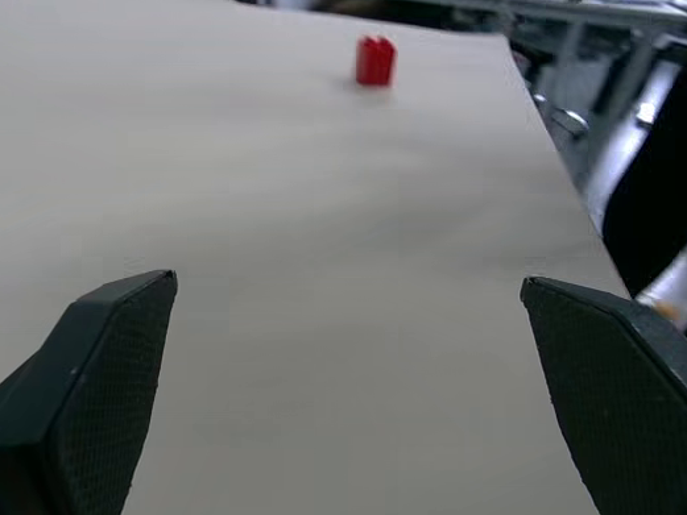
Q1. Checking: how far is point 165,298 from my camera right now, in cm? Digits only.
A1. 9.4

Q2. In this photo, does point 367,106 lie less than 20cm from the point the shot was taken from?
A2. No

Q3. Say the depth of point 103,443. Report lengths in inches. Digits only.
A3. 2.6

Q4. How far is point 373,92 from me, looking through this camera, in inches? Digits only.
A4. 20.8

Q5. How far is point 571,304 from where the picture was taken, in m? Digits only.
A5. 0.089

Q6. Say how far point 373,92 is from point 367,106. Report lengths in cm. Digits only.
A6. 4.0

